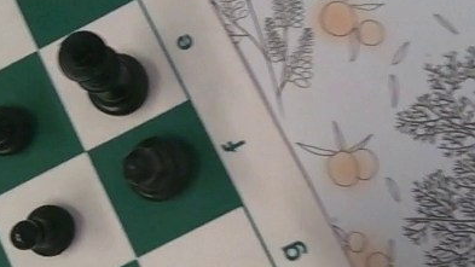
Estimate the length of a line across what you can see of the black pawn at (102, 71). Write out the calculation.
Actual span ≈ 1.3 cm
Endpoints: (84, 90), (120, 54)
Span in the image = sqrt((120 - 84)^2 + (90 - 54)^2) = 51 px
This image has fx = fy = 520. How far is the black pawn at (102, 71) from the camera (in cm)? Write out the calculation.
Distance = focal length * actual span / span in the image = 520 * 1.3 / 51 = 13.3 cm
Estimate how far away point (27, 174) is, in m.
0.17
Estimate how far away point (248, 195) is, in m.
0.16
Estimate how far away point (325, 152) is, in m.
0.16
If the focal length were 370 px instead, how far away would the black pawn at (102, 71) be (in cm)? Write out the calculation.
Distance = focal length * actual span / span in the image = 370 * 1.3 / 51 = 9.4 cm
